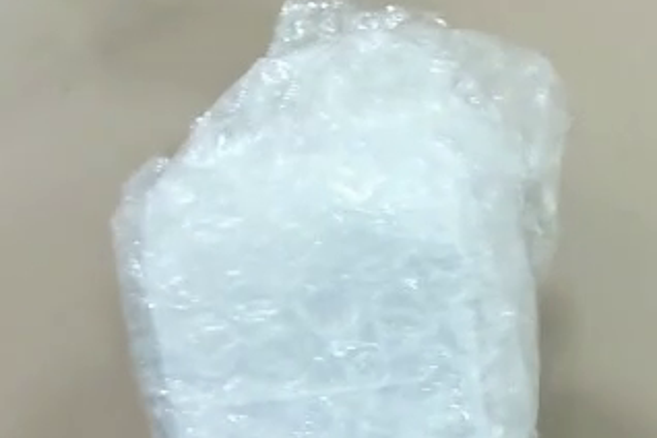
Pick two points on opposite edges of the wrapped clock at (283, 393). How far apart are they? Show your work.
Actual size ~ 5.6 cm
Edge pixels: (142, 393), (537, 395)
Size in pixels = sqrt((537 - 142)**2 + (395 - 393)**2) = 395 px
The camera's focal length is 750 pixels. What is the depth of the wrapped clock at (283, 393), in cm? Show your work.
Depth = focal length * actual size / size in pixels = 750 * 5.6 / 395 = 10.6 cm
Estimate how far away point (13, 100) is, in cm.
16.6
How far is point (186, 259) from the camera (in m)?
0.10
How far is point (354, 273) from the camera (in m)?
0.10
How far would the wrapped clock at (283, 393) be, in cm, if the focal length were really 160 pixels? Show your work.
Depth = focal length * actual size / size in pixels = 160 * 5.6 / 395 = 2.3 cm
